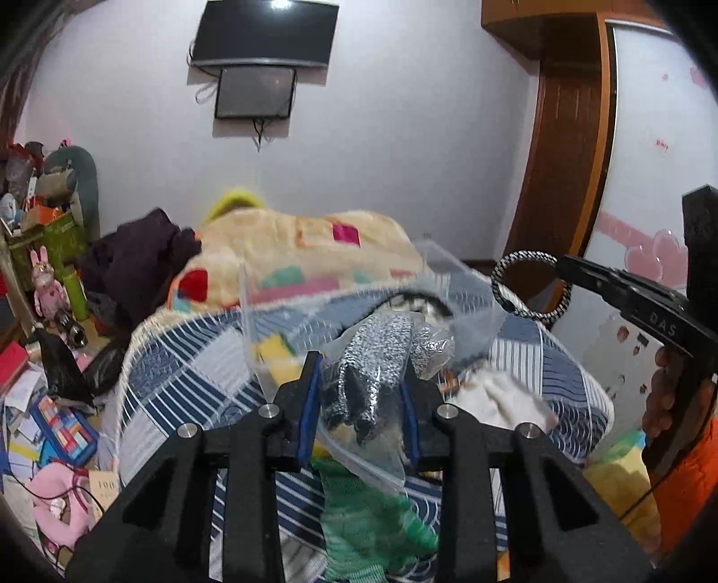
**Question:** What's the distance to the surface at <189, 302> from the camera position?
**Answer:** About 0.534 m.

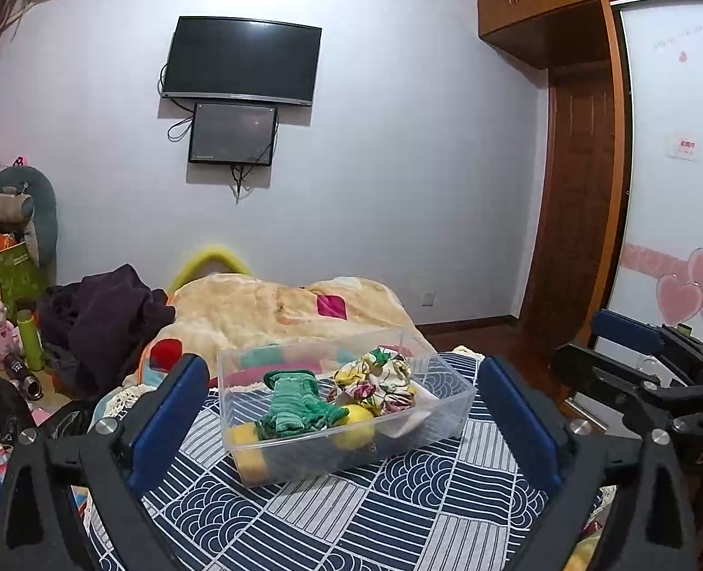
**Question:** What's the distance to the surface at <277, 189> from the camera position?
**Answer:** About 1.547 m.

